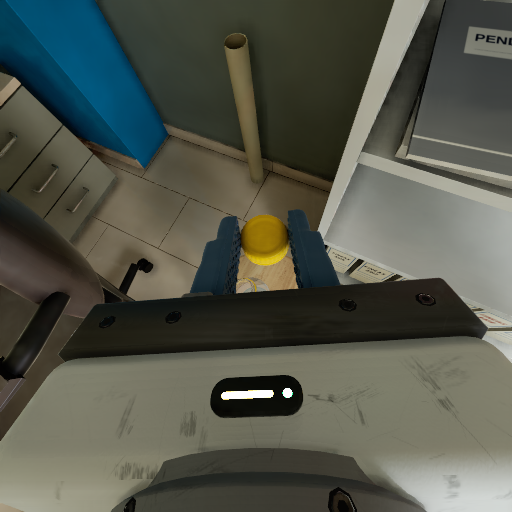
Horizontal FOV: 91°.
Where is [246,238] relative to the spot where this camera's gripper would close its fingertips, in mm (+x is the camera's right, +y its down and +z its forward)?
(-11, 8, -6)

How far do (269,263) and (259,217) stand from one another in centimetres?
3.0

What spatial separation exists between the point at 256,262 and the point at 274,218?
0.099 ft

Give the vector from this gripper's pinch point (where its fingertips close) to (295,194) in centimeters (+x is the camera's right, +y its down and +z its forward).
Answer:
(18.1, -27.0, 101.4)

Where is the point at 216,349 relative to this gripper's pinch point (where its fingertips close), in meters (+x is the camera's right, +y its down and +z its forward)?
(-0.015, 0.043, -0.097)

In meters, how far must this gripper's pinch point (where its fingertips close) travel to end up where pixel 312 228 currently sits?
0.991

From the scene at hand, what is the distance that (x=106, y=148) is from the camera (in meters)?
1.281

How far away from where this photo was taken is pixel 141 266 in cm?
108.5

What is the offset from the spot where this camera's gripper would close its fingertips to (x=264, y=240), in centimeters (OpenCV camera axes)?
(0.0, 0.9, -0.8)

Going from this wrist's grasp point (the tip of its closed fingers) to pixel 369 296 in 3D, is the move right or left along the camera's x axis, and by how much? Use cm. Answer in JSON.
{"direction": "right", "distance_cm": 2.7}

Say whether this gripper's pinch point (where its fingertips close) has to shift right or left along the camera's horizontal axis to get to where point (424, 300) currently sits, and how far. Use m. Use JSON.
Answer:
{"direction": "right", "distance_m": 0.040}

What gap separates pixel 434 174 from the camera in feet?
1.079

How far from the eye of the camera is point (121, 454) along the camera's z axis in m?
0.046

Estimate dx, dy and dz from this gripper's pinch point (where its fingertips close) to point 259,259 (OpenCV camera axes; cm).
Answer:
(-0.3, 2.1, -1.0)

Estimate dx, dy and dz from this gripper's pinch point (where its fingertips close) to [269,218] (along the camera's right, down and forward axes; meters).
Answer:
(0.004, -0.005, -0.004)

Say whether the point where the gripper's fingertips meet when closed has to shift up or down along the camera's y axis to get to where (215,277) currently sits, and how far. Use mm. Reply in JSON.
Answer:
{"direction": "down", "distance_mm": 28}

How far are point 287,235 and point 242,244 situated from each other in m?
0.028

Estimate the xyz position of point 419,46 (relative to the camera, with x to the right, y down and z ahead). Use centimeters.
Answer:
(25.9, -33.2, 39.7)

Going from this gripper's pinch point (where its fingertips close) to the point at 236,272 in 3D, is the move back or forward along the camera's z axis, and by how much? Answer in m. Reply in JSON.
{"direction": "back", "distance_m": 0.028}

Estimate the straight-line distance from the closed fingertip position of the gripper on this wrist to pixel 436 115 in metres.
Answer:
0.319
